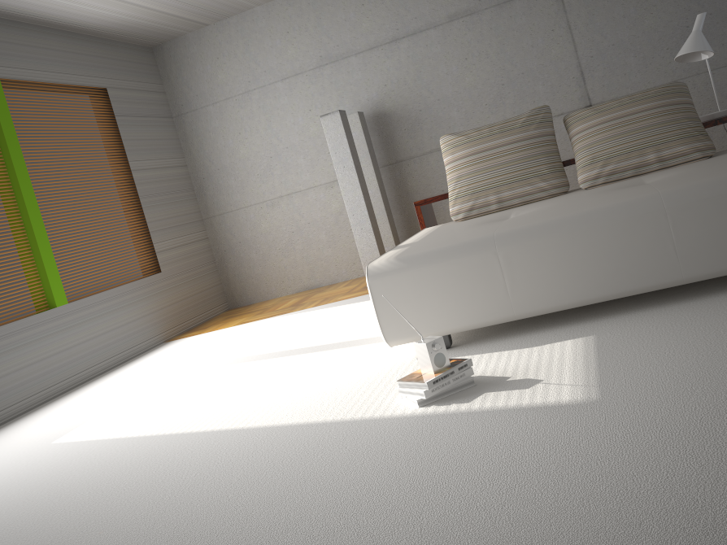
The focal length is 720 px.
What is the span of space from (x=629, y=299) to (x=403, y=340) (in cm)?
115

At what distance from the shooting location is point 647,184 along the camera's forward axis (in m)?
3.72

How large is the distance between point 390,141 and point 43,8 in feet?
11.4

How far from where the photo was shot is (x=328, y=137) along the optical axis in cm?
672

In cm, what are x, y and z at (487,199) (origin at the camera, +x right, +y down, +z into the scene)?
(81, -47, 463)

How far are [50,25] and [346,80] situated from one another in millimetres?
2897

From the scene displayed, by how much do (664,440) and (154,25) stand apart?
6848 millimetres

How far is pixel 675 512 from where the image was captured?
5.37ft

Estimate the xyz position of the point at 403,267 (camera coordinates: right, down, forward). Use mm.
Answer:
(200, -28, 3578)

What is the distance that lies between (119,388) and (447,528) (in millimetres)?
3982

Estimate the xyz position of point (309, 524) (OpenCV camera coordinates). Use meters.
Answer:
(-0.16, 0.72, 2.14)

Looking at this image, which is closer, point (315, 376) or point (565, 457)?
point (565, 457)

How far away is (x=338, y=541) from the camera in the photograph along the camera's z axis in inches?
77.9

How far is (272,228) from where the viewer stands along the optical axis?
8099 millimetres

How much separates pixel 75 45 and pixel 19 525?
5256 millimetres

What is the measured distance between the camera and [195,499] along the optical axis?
2.61 m

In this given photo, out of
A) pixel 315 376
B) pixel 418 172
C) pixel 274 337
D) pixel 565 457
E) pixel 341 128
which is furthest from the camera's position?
pixel 418 172

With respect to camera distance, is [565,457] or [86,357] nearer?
[565,457]

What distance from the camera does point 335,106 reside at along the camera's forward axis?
762 centimetres

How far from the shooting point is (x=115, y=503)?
2.82 metres

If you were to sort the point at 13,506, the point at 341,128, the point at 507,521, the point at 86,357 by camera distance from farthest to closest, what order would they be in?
the point at 341,128 > the point at 86,357 > the point at 13,506 > the point at 507,521

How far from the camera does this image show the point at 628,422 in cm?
217
